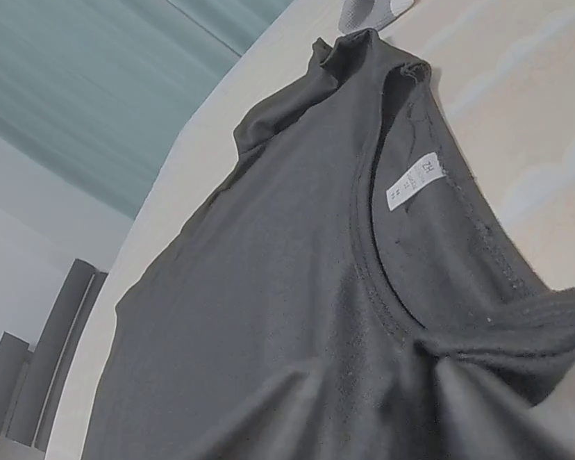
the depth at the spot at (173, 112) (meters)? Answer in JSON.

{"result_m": 1.81}

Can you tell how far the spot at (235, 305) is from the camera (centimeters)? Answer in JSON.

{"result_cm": 27}

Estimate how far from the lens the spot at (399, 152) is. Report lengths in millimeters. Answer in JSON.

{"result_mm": 181}

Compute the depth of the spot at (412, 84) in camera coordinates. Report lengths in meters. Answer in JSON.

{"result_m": 0.20}

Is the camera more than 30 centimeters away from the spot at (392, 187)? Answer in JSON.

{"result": false}

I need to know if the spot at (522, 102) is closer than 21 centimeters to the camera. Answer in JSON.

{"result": true}

